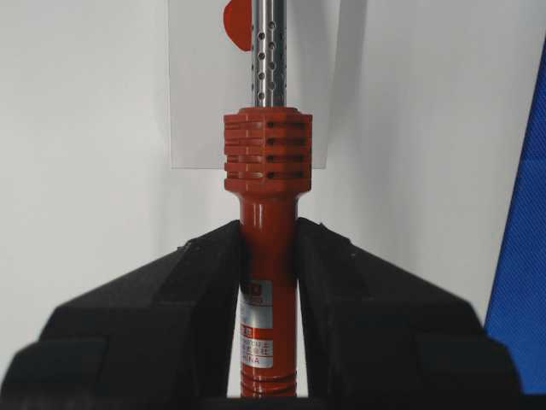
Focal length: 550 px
1. The spot at pixel 519,62 closer than 9 cm to the lens? Answer yes or no.
No
2. Along the viewing direction, how far away is the spot at pixel 26,74? Roughly is fine.
19 cm
3. Measured from the camera, is the spot at pixel 494,361 farther than the spot at pixel 158,37? Answer yes or no.
No
